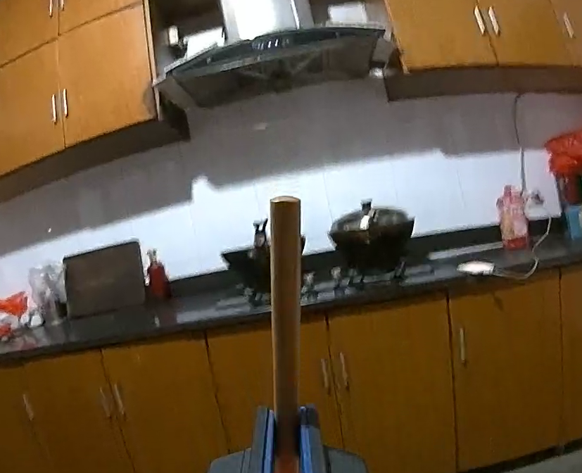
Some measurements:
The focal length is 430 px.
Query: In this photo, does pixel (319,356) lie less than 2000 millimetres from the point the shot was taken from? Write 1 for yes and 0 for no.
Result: 1
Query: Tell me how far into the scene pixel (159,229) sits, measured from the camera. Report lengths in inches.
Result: It's roughly 75.9 inches from the lens.
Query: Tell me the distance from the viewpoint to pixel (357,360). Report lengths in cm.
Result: The depth is 129.2 centimetres.
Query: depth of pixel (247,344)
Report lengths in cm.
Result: It's about 131.0 centimetres away.
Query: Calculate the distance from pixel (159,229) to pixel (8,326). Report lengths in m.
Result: About 0.934 metres apart.
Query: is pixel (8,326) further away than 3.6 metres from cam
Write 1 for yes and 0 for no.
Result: 0
